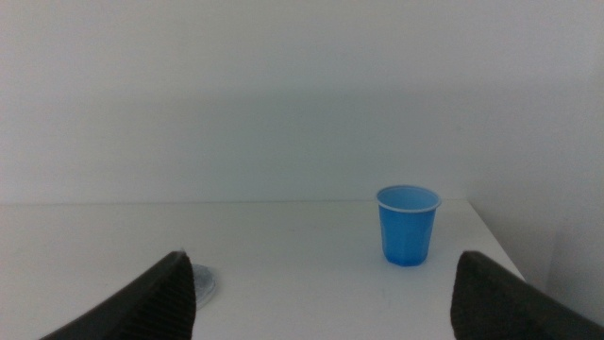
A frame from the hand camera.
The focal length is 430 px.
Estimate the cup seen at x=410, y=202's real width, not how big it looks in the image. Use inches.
Around 2.2 inches, I'd say.
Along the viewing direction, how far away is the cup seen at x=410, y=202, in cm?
49.8 centimetres or so.
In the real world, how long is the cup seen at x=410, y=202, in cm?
9.1 centimetres end to end.
